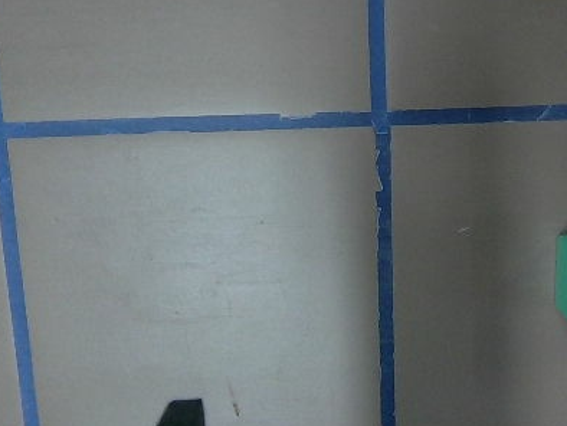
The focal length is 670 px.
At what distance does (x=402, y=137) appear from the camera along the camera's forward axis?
41.6 centimetres

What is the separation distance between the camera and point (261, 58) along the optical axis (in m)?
0.412

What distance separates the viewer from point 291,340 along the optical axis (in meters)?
0.456

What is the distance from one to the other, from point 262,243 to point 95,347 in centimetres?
13.4

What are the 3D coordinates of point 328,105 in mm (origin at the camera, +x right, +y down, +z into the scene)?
(28, -67, 415)

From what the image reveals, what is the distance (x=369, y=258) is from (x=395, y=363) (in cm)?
7.6

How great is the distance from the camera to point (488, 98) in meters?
0.404

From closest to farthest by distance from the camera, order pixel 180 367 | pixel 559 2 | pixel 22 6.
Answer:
pixel 559 2 < pixel 22 6 < pixel 180 367

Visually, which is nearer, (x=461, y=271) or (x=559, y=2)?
(x=559, y=2)

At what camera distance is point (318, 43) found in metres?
0.407

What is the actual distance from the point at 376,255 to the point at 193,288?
12.3 cm

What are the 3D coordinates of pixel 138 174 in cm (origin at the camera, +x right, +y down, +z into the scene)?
(-9.2, -2.5, 43.7)

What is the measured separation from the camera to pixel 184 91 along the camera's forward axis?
422 mm

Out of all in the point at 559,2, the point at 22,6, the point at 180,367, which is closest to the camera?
the point at 559,2

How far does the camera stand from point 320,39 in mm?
406

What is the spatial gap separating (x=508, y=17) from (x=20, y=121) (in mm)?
312

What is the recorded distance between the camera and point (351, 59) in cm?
40.7

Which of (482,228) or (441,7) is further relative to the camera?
(482,228)

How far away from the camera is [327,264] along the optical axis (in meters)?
0.441

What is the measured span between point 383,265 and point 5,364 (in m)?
0.264

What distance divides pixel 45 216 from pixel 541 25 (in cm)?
33.8

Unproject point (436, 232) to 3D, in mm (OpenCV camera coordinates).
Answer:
(100, 13, 429)

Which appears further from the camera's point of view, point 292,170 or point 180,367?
point 180,367
